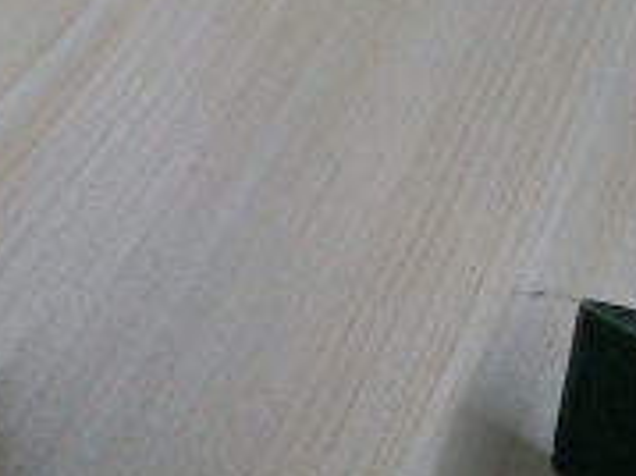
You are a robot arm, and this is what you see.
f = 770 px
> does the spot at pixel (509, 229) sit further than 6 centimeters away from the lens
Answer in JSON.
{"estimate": true}
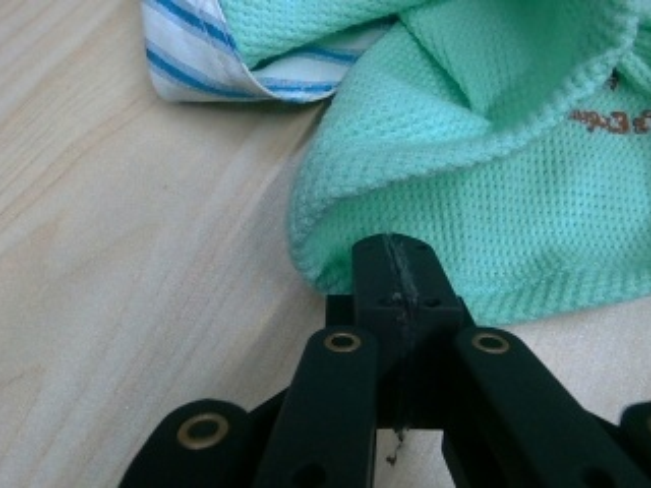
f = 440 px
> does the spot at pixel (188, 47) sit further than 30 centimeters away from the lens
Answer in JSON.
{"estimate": false}
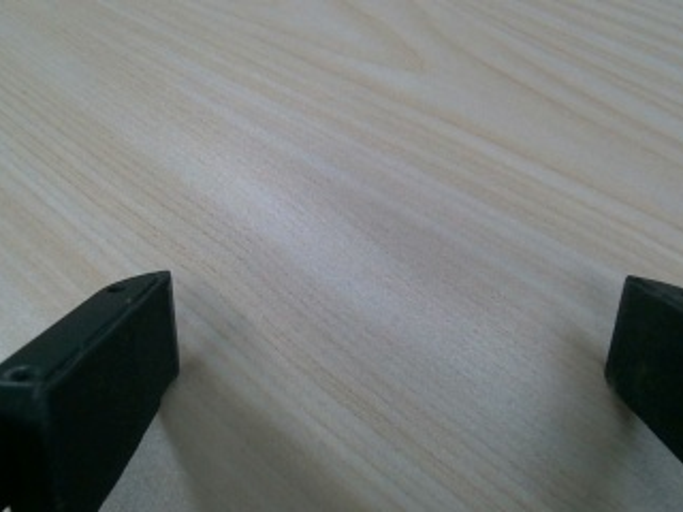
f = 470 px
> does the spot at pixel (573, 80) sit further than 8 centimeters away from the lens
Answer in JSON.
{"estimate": true}
